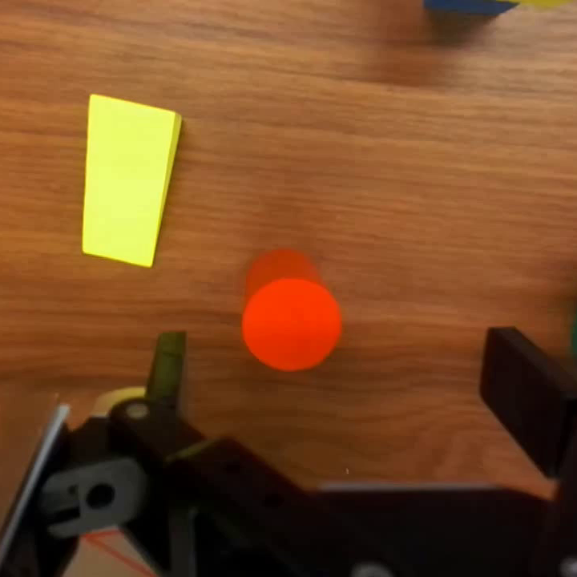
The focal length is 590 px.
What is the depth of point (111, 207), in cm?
22.7
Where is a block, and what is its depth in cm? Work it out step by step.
Location: (131, 129)
Edge pixels: (86, 173), (167, 190)
Size in pixels = sqrt((167 - 86)^2 + (190 - 173)^2) = 83 px
Physical size: about 3.1 cm
Depth = focal length * physical size / size in pixels = 590 * 3.1 / 83 = 22.0 cm
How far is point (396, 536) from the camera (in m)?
0.084
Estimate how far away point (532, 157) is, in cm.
22.8
